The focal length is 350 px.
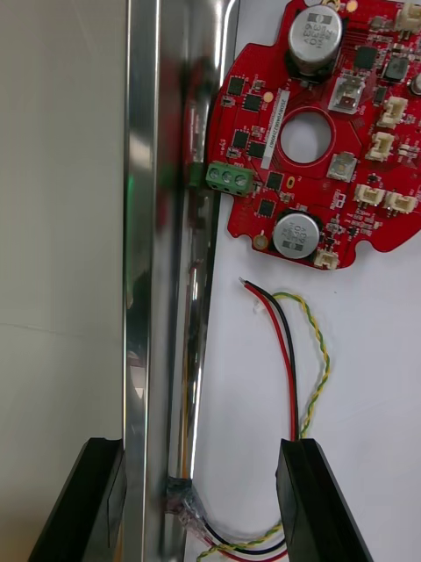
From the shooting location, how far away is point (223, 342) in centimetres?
16.1

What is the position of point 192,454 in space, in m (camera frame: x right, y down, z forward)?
(-0.005, 0.090, 0.179)

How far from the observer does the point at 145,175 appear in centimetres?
11.5

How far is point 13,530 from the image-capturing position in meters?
0.21

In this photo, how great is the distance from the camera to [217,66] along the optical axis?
5.01 inches

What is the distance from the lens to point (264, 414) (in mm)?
168

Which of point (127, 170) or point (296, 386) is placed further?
point (296, 386)

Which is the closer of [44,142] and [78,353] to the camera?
[44,142]

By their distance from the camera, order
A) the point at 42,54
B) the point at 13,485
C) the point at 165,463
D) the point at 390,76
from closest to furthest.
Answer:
the point at 390,76 < the point at 42,54 < the point at 165,463 < the point at 13,485

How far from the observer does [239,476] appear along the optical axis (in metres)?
0.18

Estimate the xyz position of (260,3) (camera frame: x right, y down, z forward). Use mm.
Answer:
(20, -99, 122)

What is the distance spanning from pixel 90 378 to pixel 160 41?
14.9cm

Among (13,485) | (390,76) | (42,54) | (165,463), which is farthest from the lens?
(13,485)

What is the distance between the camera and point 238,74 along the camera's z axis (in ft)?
0.42

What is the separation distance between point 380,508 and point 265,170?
0.18 metres

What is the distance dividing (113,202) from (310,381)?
12.1 centimetres

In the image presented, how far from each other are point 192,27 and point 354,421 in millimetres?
178

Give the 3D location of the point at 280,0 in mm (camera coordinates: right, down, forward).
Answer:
(27, -99, 121)

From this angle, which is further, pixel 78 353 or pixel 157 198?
pixel 78 353

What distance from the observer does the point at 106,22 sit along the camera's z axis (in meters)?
0.13

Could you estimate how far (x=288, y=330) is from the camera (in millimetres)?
154

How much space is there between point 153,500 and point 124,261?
0.390 ft

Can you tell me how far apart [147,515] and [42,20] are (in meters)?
0.21
